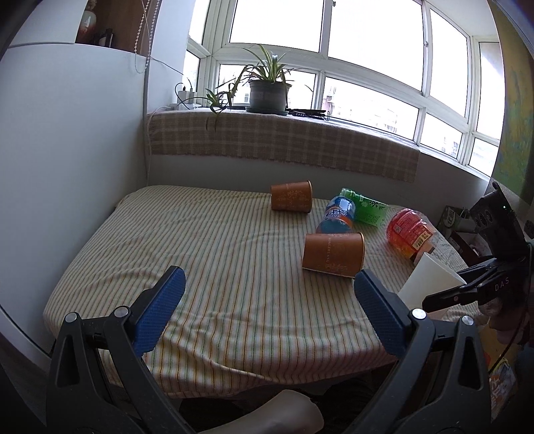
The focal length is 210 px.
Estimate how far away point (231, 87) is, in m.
0.486
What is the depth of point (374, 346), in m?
0.180
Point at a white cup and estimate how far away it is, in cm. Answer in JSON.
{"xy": [429, 280], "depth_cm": 15.6}
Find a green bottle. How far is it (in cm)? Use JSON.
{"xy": [371, 211], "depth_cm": 41.0}
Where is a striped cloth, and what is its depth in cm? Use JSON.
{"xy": [242, 134], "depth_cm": 55.1}
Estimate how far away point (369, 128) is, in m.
1.226
